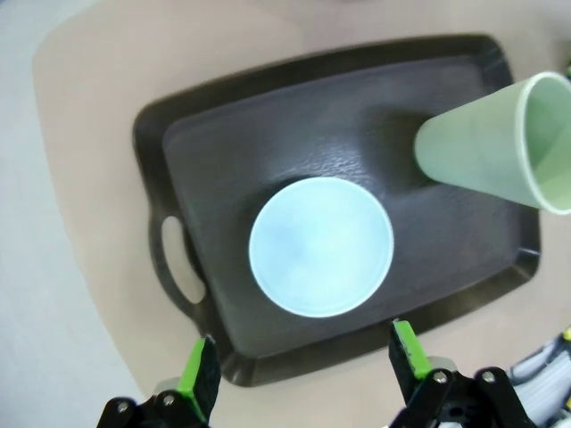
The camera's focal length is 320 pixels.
Point <297, 162>: how much farther than point <539, 94>?
A: 54 cm
B: 27 cm
C: 14 cm
C
Point <512, 326>: how much farther than point <225, 273>?
A: 18 cm
B: 9 cm
C: 35 cm
B
Point <476, 369>: how much farther than point <137, 184>?
A: 46 cm
B: 91 cm
C: 12 cm
D: 24 cm
C
Please report the distance between the lens and point <51, 70>.
A: 12 cm
B: 47 cm
C: 24 cm
C
Distance of point <225, 273> relative to point <512, 326>?
A: 79 cm
B: 44 cm
B
Using depth, how far is point <476, 369> from point <51, 70>?
A: 66 cm
B: 97 cm
C: 45 cm
A
What is the true 3D distance from point <137, 184> to point <297, 162>?
A: 15 cm
B: 6 cm
C: 23 cm
D: 9 cm
A
